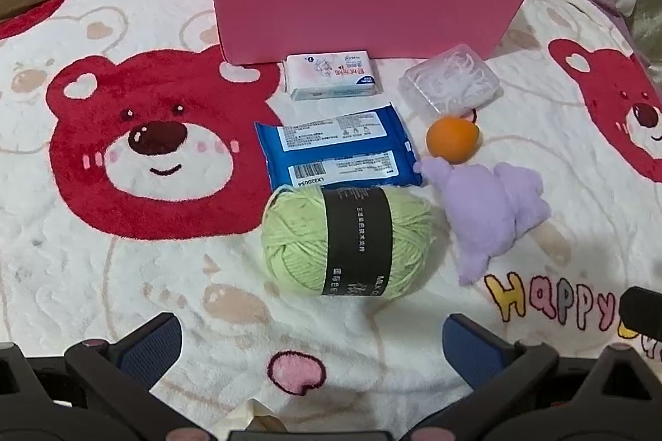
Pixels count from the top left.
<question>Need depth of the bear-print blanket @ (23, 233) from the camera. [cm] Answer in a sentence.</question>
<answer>Relative to the camera, the bear-print blanket @ (23, 233) sits at a depth of 31.2 centimetres.</answer>
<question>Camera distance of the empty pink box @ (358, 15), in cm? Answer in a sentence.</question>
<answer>The empty pink box @ (358, 15) appears at a camera distance of 33.6 centimetres.</answer>
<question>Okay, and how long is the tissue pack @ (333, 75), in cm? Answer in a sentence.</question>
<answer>Lengthwise, the tissue pack @ (333, 75) comes in at around 8.4 centimetres.</answer>
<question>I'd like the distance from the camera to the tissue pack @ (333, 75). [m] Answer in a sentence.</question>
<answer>The depth of the tissue pack @ (333, 75) is 0.371 metres.</answer>
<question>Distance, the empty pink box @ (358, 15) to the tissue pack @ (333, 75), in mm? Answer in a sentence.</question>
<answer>The empty pink box @ (358, 15) and the tissue pack @ (333, 75) are 62 millimetres apart.</answer>
